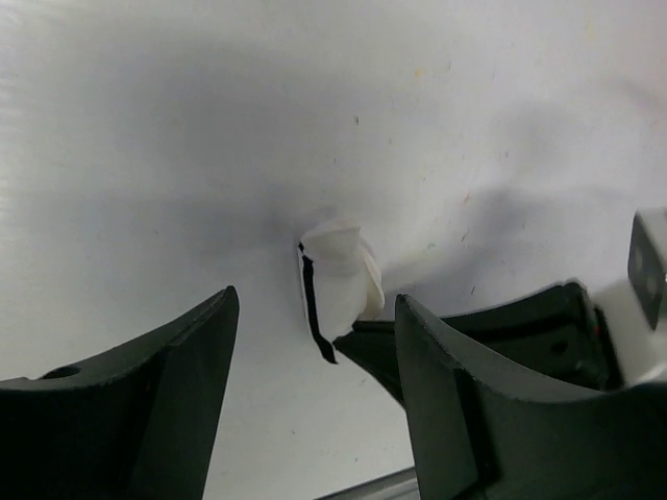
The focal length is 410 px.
Prompt: Find the depth of pixel column 238, row 160.
Response: approximately 18.6 centimetres

Prompt: Find the depth of pixel column 27, row 456.
Response: approximately 5.3 centimetres

Prompt: Find the depth of pixel column 537, row 157.
Response: approximately 29.1 centimetres

Prompt: Find the depth of pixel column 559, row 81.
Response: approximately 27.1 centimetres

Prompt: Find the depth of pixel column 399, row 347.
Response: approximately 13.6 centimetres

Prompt: Find the depth of pixel column 269, row 111.
Response: approximately 18.5 centimetres

Prompt: Compute the norm of the vector from pixel column 269, row 111 to pixel column 559, row 81.
Response: approximately 20.6 centimetres

Prompt: What depth does the camera see pixel column 328, row 192 at?
Response: approximately 21.7 centimetres

